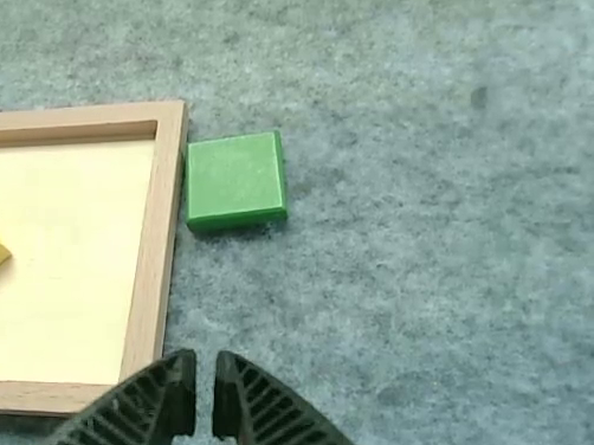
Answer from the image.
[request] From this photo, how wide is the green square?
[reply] Approx. 3.4 cm
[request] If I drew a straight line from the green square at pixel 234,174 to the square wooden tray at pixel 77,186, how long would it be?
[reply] Approx. 6.4 cm
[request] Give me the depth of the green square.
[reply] Approx. 18.8 cm
